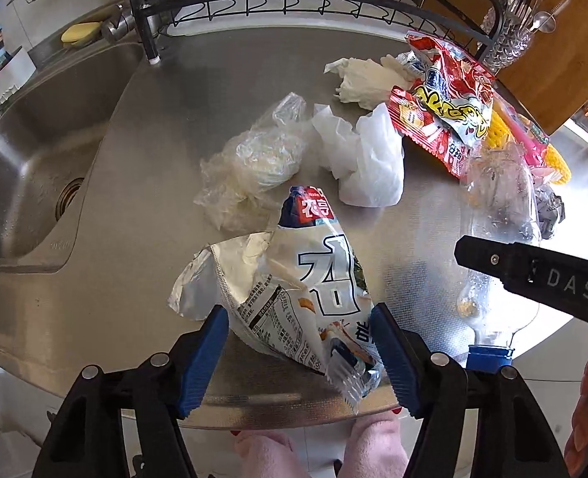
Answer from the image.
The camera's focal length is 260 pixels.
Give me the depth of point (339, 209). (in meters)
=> roughly 0.161 meters
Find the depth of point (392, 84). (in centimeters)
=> roughly 17.0 centimeters
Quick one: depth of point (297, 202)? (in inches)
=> roughly 4.1 inches
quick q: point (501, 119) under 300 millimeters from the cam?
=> yes
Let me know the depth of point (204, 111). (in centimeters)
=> roughly 18.3 centimeters
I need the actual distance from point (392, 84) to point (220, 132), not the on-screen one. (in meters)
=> roughly 0.141 meters
